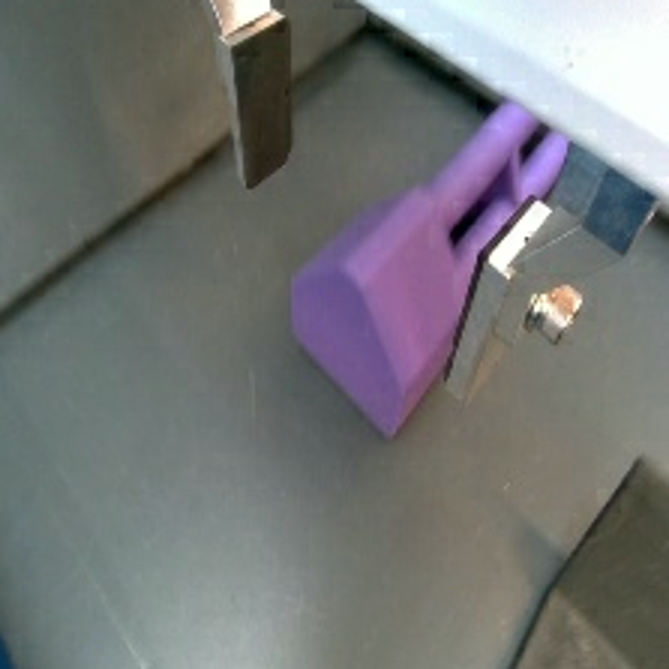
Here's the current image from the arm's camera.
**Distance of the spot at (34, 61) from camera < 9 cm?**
No.

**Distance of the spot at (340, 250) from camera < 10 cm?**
No.

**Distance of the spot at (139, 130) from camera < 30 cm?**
Yes.

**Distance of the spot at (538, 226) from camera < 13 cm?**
Yes.

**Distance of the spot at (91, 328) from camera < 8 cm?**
No.

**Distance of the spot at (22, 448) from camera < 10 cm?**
No.

